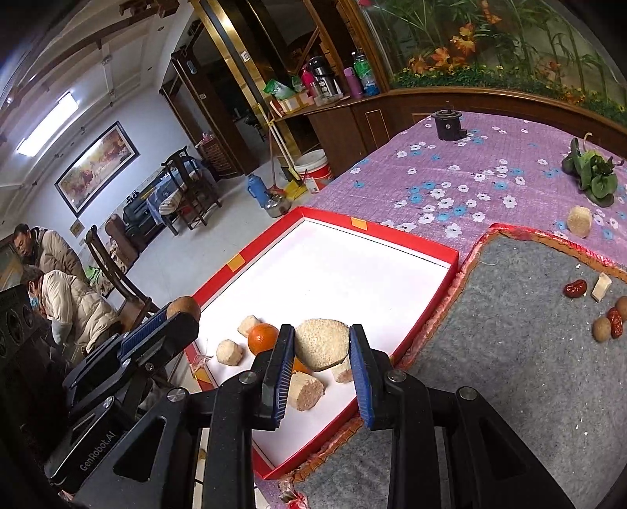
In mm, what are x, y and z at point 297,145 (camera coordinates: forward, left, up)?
(2034, 203, 1160)

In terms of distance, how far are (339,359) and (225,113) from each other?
4077 mm

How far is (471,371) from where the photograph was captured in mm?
154

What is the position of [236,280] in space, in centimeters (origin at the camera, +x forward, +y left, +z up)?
(34.9, 12.5, -1.6)

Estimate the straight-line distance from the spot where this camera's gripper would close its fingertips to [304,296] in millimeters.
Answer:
150

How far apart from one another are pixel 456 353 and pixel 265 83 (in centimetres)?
225.6

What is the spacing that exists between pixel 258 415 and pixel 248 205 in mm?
2775

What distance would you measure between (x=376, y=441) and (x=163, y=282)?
9.074 ft

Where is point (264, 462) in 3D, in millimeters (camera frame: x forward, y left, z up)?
(149, 46, -159)

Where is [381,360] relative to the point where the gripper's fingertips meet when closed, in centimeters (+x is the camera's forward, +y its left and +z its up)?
(-3.6, -2.5, -0.1)

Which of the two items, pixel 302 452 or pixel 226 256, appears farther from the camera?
pixel 226 256

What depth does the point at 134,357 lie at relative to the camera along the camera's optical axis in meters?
0.094

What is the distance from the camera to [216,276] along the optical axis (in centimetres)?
33.1

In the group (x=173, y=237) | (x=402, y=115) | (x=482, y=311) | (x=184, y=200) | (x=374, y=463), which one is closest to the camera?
(x=374, y=463)

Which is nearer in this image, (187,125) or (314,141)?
(314,141)

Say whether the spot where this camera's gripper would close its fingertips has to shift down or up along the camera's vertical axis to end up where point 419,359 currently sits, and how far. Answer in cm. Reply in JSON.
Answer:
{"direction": "down", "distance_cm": 3.9}

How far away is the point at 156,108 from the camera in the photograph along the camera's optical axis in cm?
325.1

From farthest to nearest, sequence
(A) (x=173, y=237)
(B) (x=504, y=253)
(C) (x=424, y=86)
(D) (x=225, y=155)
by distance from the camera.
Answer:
(D) (x=225, y=155), (A) (x=173, y=237), (C) (x=424, y=86), (B) (x=504, y=253)

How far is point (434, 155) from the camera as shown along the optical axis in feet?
1.315

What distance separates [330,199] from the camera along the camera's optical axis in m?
0.411

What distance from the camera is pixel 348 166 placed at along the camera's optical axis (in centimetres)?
171.0

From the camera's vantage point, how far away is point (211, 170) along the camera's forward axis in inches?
153.28

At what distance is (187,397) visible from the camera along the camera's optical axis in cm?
6.5

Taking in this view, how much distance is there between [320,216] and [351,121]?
1.324 m

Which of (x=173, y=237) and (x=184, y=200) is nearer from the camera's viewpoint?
(x=184, y=200)

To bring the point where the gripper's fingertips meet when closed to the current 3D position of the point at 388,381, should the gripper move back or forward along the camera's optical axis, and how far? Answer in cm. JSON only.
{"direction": "back", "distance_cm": 5.2}

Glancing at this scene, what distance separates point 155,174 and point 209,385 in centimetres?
528.0
